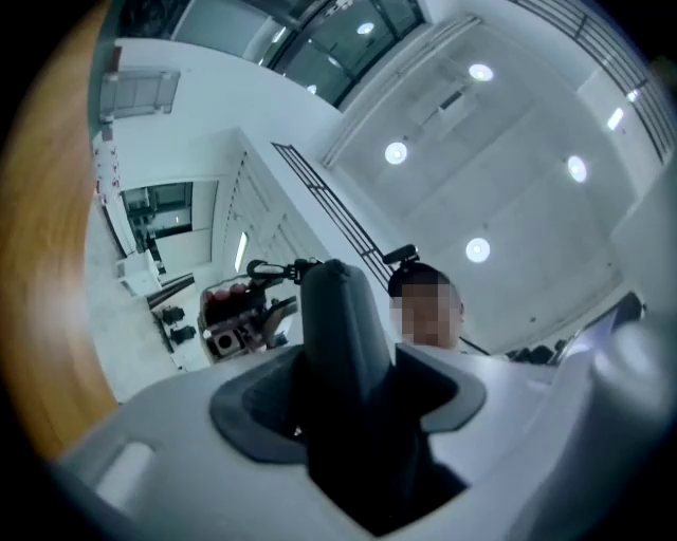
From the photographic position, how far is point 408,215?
11.904 feet

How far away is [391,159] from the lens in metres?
3.162

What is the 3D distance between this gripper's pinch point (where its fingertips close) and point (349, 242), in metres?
2.091

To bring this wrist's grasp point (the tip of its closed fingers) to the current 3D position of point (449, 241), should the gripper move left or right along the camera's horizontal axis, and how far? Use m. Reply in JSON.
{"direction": "right", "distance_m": 2.411}

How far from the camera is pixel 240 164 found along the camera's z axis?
2.438m

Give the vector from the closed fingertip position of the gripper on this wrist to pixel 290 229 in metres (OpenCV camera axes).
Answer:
(-0.752, -0.561, 1.932)

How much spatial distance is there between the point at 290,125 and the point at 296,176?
5.012 ft

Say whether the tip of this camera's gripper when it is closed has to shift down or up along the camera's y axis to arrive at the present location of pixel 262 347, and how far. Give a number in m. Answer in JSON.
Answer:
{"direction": "down", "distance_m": 0.050}

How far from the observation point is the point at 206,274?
13.214 feet

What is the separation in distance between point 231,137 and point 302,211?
7.153 feet

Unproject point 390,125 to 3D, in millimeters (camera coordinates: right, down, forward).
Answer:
(1070, -3406, 2976)

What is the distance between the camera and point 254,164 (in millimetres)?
1985

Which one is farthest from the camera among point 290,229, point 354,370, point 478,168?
point 478,168

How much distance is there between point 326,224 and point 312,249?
15.46 inches

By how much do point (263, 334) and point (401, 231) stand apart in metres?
4.086

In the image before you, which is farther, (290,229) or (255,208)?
(255,208)

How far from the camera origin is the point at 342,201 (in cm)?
312.1

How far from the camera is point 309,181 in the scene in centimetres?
256.0

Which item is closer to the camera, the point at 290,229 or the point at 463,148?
the point at 290,229

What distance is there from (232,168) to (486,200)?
5.297 metres

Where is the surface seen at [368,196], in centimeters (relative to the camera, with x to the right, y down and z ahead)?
(58.2, -183.9, 386.3)

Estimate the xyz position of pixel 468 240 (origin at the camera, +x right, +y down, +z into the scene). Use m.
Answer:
(2.784, -0.620, 3.096)

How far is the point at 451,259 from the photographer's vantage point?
3.411 m

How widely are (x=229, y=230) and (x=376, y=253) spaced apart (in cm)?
354.0

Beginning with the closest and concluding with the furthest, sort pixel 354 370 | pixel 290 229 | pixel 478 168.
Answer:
pixel 354 370 → pixel 290 229 → pixel 478 168

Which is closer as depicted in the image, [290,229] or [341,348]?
[341,348]

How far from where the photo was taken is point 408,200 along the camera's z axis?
3.513 metres
